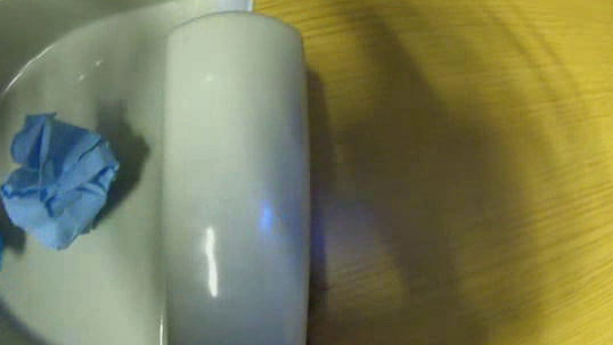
what depth is the dustpan located at (68, 337) at
A: 126 mm
B: 67 mm
Answer: A
How far into the scene is the broom located at (234, 233), counting from the camera?
A: 83 mm
B: 40 mm
Answer: A
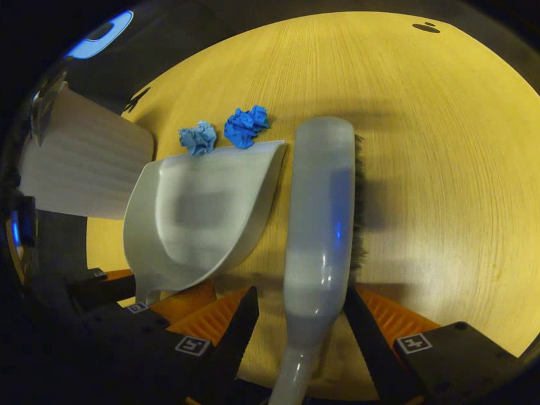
what depth is the point at (268, 235) at
A: 348 mm
B: 170 mm
Answer: B
How far into the scene is the point at (389, 281), counting from the camera?
A: 122 mm
B: 203 mm
Answer: A
